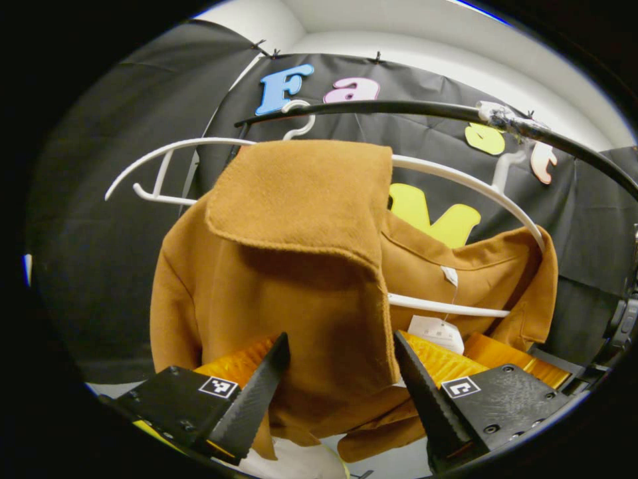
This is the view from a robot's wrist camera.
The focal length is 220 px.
### Depth comparison between the point at (x=504, y=224) and the black rail at (x=385, y=110): which is farther?
point at (x=504, y=224)

### Depth comparison between the point at (x=489, y=225) and the point at (x=311, y=110): which is farther?
point at (x=489, y=225)

### Depth comparison between the point at (x=352, y=183) and the point at (x=497, y=211): which is farther?
point at (x=497, y=211)

### Depth comparison between the point at (x=278, y=121) and the point at (x=430, y=209): which is farther?
point at (x=278, y=121)

### Work out how far the black rail at (x=385, y=110) is from the point at (x=352, y=183). Answer in millimetres. Number only.
141

### how far away is the point at (x=497, y=211) from the point at (x=278, y=121)
Answer in millimetres. Number only.
872

